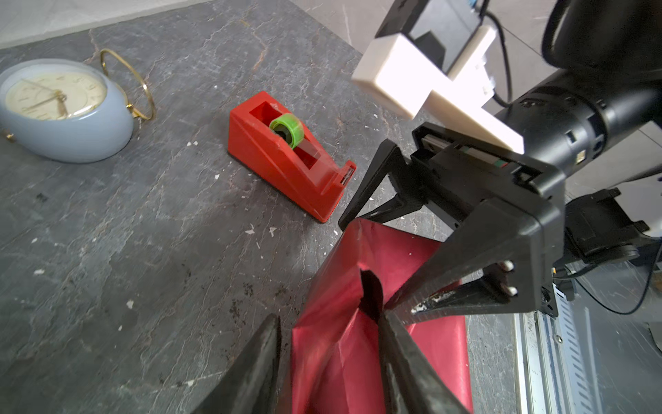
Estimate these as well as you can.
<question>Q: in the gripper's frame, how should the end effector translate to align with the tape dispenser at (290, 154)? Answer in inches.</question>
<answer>1.6 inches to the left, 0.5 inches up</answer>
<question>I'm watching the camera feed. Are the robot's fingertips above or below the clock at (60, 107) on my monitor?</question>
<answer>below</answer>
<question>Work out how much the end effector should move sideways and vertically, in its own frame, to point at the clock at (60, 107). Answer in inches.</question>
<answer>9.1 inches to the left, 2.5 inches up</answer>
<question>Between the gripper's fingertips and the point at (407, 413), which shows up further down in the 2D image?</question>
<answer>the point at (407, 413)</answer>
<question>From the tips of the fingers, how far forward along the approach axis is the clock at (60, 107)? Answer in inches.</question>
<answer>6.0 inches</answer>
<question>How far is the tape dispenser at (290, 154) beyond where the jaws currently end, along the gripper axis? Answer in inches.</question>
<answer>7.3 inches</answer>
